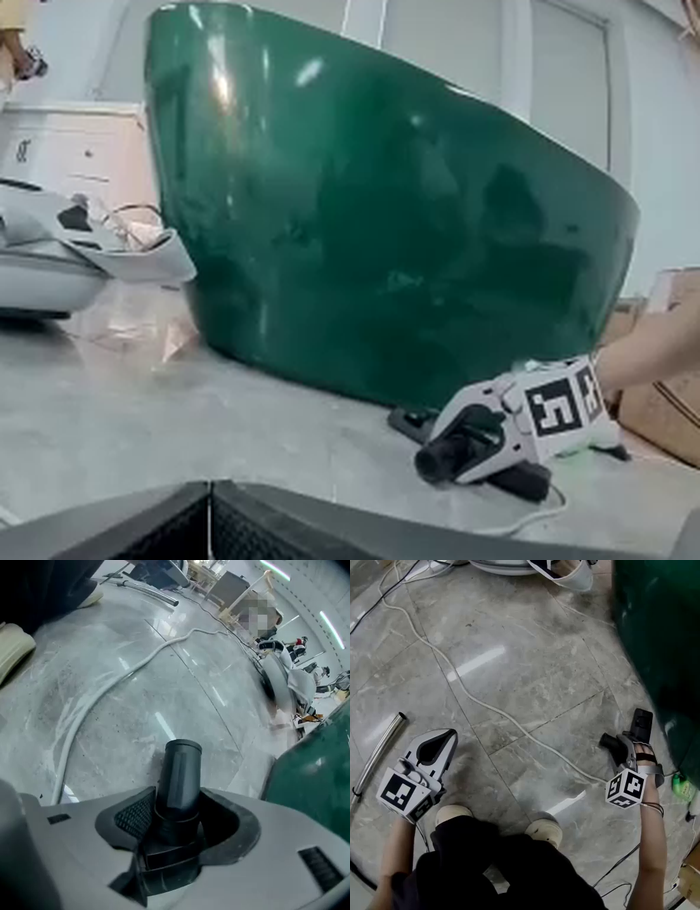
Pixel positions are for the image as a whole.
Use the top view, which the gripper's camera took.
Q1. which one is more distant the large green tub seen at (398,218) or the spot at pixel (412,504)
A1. the large green tub seen at (398,218)

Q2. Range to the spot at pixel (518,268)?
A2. around 66.6 centimetres

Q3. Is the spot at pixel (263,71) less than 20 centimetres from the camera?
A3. no

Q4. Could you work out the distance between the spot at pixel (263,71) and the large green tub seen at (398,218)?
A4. around 31.6 centimetres

